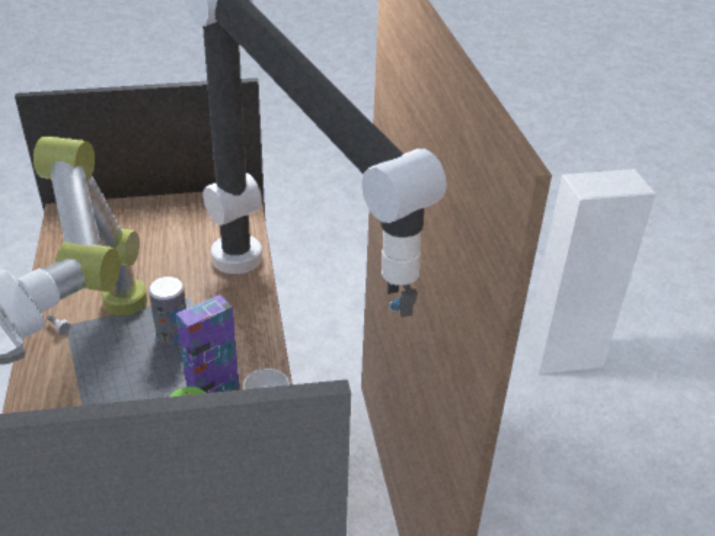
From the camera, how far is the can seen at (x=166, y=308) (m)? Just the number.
1.51
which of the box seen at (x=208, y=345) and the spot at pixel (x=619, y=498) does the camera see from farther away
spot at pixel (x=619, y=498)
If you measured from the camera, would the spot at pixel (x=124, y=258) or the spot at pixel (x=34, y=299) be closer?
spot at pixel (x=34, y=299)
